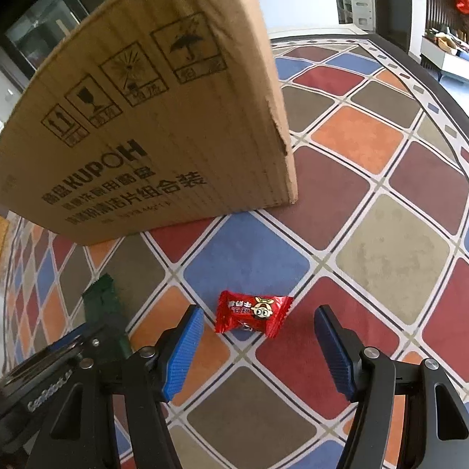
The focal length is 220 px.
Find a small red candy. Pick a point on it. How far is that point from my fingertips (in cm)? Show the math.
Where the fingertips would meet: at (260, 310), depth ≈ 12.9 cm
Small red candy: at (253, 314), depth ≈ 11.8 cm
Ahead = object depth - fingertip depth = 11.8 - 12.9 = -1.1 cm
Right of the fingertips ≈ -0.4 cm
Down from the fingertips ≈ -0.1 cm
Distance = √(ahead² + right² + down²) = √((-1.1)² + (-0.4)² + (-0.1)²) = 1.2 cm
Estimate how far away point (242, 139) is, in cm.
8.7
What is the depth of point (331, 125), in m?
0.170
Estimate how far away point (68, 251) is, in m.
0.209
